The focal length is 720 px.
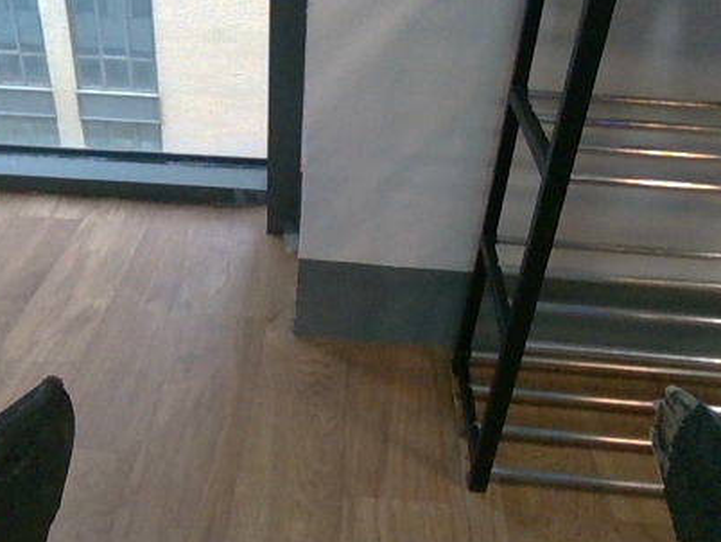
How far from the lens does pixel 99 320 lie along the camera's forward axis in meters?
0.910

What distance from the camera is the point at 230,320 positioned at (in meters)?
0.925

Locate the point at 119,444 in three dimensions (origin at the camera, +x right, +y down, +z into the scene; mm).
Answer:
(-254, 182, 737)

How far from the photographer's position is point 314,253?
2.735 feet

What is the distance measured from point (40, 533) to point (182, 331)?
840mm

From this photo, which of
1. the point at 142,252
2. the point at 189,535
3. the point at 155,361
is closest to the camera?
the point at 189,535

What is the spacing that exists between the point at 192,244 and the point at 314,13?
0.505 metres

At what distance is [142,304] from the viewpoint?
945mm

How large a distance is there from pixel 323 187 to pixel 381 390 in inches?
9.54

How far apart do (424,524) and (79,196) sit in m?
0.825

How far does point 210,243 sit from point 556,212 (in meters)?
0.676

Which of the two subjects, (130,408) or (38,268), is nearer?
(130,408)

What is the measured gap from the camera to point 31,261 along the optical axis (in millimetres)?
1017

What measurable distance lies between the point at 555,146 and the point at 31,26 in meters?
1.022

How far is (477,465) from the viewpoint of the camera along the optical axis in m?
0.689

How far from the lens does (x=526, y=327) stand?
1.934ft

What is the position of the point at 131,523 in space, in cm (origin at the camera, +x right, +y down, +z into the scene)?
(-21.6, 23.8, 66.1)

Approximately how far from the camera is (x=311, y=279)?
857mm

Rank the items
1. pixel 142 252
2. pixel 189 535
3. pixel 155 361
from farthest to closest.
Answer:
1. pixel 142 252
2. pixel 155 361
3. pixel 189 535

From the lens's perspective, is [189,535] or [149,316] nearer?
[189,535]

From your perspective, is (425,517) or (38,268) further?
(38,268)

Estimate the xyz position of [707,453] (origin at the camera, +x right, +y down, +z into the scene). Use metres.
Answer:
(0.042, 0.022, 0.090)

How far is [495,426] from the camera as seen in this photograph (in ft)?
2.155
